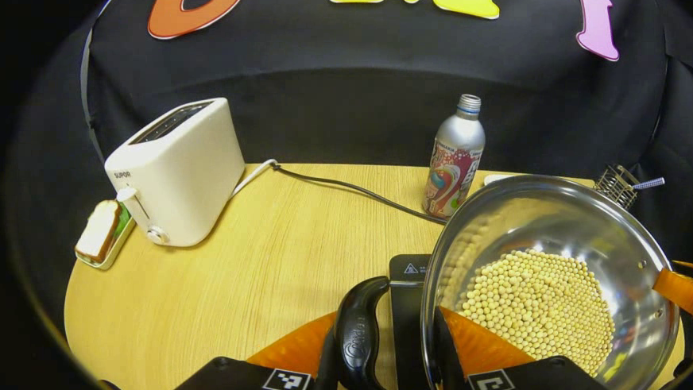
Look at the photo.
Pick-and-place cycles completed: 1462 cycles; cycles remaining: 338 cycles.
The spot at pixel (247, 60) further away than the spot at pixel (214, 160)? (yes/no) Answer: yes
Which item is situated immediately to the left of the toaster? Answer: A slice of bread in a small container
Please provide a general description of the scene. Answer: The photo shows a light wooden table set against a black cloth backdrop with colourful cut-out shapes on it. A white toaster stands on the left, with a slice of bread in a small container beside it, and a metal bottle stands towards the back. On the right is a shiny metal vessel holding many small, round, pale yellow pieces, and parts of a gripper are visible at the bottom.
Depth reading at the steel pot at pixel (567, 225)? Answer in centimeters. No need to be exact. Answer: 17
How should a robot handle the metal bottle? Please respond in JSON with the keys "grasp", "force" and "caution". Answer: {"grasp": "around the middle of the body", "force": "gentle but firm", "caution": "keep it upright, as it may contain liquid"}
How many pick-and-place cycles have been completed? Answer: 1462 cycles
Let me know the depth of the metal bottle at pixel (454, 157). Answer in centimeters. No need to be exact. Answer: 26
